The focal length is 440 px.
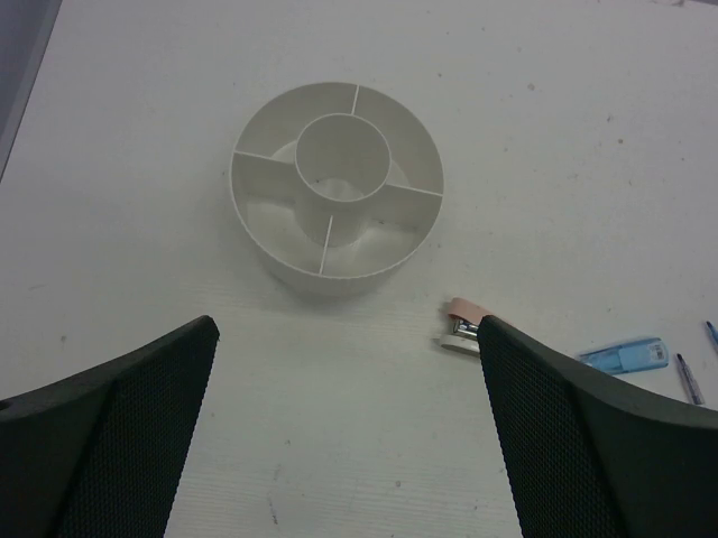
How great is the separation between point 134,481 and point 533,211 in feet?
1.308

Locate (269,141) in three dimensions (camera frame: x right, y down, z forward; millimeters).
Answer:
(-69, -94, 315)

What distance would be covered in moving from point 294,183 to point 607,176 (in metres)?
0.327

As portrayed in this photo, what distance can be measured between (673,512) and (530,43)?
20.19 inches

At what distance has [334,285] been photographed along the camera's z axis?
0.296 metres

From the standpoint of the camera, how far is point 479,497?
34.6cm

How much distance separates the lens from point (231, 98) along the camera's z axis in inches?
15.93

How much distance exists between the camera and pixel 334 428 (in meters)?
0.345

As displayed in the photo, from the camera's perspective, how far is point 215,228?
373mm

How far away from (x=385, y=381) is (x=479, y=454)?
97 millimetres

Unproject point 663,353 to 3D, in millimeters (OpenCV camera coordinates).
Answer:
(263, 72, 382)

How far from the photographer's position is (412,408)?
1.170ft

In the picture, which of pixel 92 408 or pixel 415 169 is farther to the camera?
pixel 415 169

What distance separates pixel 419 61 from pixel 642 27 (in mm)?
274

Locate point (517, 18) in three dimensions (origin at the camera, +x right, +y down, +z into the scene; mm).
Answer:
(166, -277, 473)

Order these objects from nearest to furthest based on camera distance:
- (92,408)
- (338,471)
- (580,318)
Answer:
(92,408) → (338,471) → (580,318)

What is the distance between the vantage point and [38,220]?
0.355 m

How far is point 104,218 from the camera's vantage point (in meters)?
0.363

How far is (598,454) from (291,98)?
0.293 meters

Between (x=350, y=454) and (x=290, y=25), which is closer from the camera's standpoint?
(x=350, y=454)

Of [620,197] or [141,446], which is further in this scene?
[620,197]

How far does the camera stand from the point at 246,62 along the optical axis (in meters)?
0.416

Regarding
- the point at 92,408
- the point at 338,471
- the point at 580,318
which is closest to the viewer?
the point at 92,408
